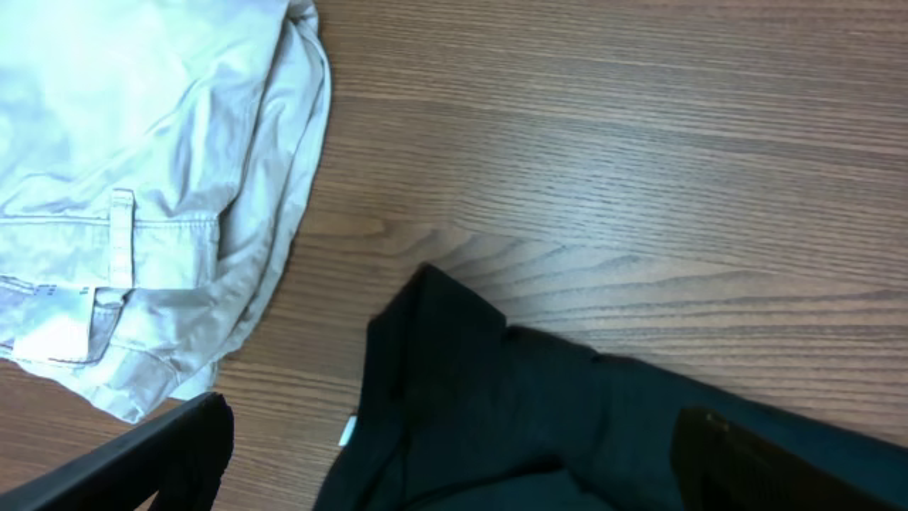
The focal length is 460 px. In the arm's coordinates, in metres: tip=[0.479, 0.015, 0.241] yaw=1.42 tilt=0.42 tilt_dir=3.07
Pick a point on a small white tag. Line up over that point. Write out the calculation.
Small white tag: at (51, 338)
Spot straight below the gripper: (466, 289)
Offset right in the image ≈ -0.229 m
Offset up in the image ≈ -0.020 m
Image right, in the arm's axes = (cos(yaw), sin(yaw)) = (cos(1.42), sin(1.42)) = (0.150, 0.989)
Image up, in the arm's axes = (-sin(yaw), cos(yaw)) = (-0.989, 0.150)
Move = offset right × image right + offset up × image up = -0.229 × (0.150, 0.989) + (-0.020) × (-0.989, 0.150) = (-0.015, -0.229) m
Goal = tip + move = (0.479, 0.015) + (-0.015, -0.229) = (0.464, -0.214) m
Distance to move = √((-0.015)² + (-0.229)²) = 0.229 m
Lined up to begin with (within 0.02 m)? 0.229 ≥ 0.02, so no
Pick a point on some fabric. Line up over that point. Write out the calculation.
Fabric: at (165, 94)
Spot straight below the gripper: (466, 289)
Offset right in the image ≈ -0.170 m
Offset up in the image ≈ 0.118 m
Image right, in the arm's axes = (cos(yaw), sin(yaw)) = (cos(1.42), sin(1.42)) = (0.150, 0.989)
Image up, in the arm's axes = (-sin(yaw), cos(yaw)) = (-0.989, 0.150)
Move = offset right × image right + offset up × image up = -0.170 × (0.150, 0.989) + 0.118 × (-0.989, 0.150) = (-0.142, -0.150) m
Goal = tip + move = (0.479, 0.015) + (-0.142, -0.150) = (0.337, -0.135) m
Distance to move = √((-0.142)² + (-0.150)²) = 0.207 m
Lined up to begin with (within 0.02 m)? 0.207 ≥ 0.02, so no
